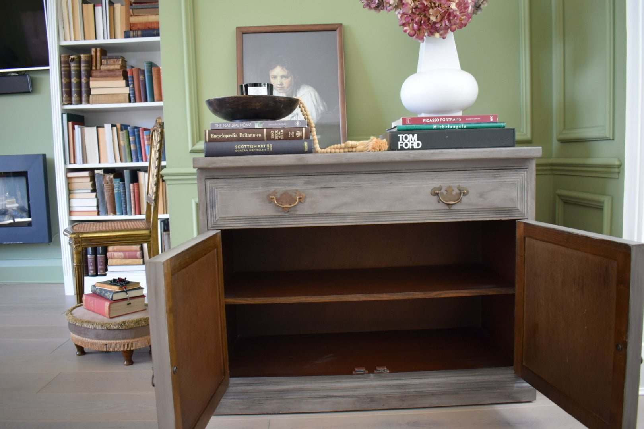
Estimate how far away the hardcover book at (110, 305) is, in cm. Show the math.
Edges: (83, 304), (145, 307)
Actual size ≈ 24.5 cm
Apparent size = √((145 - 83)² + (307 - 304)²) = 62 px
Focal length ≈ 470 px
Distance from the camera = focal length · actual size / apparent size = 470 · 24.5 / 62 = 185.7 cm
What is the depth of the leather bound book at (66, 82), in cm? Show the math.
Edges: (65, 54), (67, 104)
Actual size ≈ 31.1 cm
Apparent size = √((67 - 65)² + (104 - 54)²) = 50 px
Distance from the camera = focal length · actual size / apparent size = 470 · 31.1 / 50 = 292.3 cm
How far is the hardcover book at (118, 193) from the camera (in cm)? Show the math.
Edges: (116, 177), (119, 215)
Actual size ≈ 23.9 cm
Apparent size = √((119 - 116)² + (215 - 177)²) = 38 px
Distance from the camera = focal length · actual size / apparent size = 470 · 23.9 / 38 = 295.6 cm
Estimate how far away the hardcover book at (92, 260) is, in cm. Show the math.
Edges: (91, 247), (92, 276)
Actual size ≈ 18.8 cm
Apparent size = √((92 - 91)² + (276 - 247)²) = 29 px
Distance from the camera = focal length · actual size / apparent size = 470 · 18.8 / 29 = 304.7 cm
